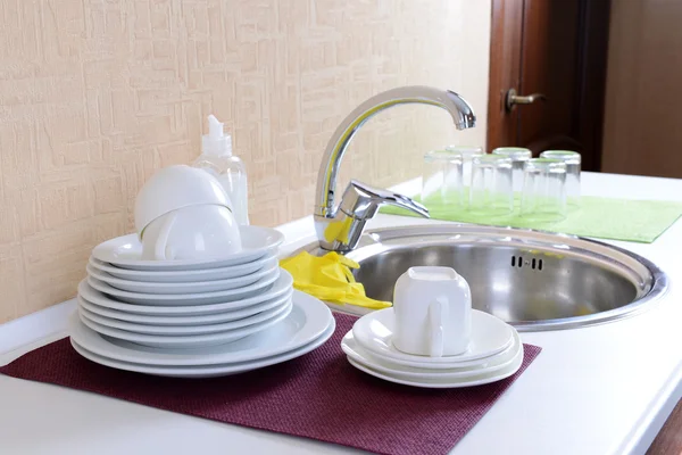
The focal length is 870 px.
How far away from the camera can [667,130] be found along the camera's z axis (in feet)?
12.9

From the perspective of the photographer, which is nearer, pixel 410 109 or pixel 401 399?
pixel 401 399

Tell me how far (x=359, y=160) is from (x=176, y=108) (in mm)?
624

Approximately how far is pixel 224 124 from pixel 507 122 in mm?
1736

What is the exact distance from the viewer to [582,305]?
1.51 m

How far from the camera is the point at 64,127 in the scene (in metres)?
1.09

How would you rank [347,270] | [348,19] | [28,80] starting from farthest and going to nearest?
1. [348,19]
2. [347,270]
3. [28,80]

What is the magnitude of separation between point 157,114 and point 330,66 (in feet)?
1.67

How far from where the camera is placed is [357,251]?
4.96 ft

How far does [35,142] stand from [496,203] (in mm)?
1014

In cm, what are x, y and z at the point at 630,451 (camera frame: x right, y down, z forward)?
(27, 21, 80)

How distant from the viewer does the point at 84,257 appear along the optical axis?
116 cm

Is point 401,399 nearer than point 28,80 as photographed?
Yes

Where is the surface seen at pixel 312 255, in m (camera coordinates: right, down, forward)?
(-0.05, 0.05, 1.41)

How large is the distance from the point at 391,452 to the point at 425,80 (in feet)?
4.78

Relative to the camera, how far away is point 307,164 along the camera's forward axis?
1.63 metres

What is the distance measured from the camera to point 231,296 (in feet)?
3.01

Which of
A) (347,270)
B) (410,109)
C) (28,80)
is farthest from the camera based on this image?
(410,109)

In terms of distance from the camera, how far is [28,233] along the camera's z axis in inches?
42.1

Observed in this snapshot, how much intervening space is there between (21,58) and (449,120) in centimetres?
142

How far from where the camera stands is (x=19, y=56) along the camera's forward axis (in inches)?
40.1

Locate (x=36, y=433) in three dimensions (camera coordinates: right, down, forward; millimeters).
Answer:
(-285, 194, 814)

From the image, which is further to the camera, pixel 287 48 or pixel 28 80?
pixel 287 48
